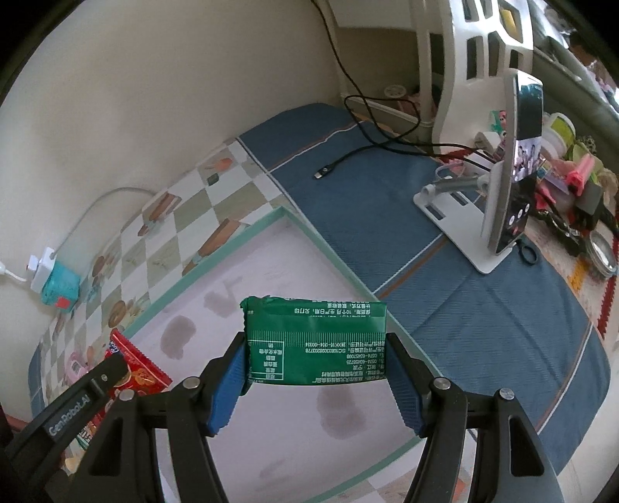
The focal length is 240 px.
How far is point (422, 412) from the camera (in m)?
0.06
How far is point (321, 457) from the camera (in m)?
0.14
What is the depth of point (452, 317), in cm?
17.3
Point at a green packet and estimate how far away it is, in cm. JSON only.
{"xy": [300, 341], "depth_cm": 10.6}
